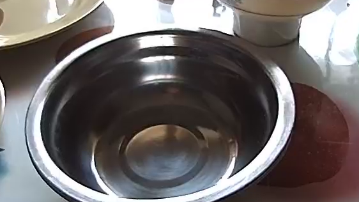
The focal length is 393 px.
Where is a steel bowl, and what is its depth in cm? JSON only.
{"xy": [162, 120], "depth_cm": 22.2}
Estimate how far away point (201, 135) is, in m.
0.217
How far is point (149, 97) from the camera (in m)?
0.226
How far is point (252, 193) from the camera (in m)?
0.192
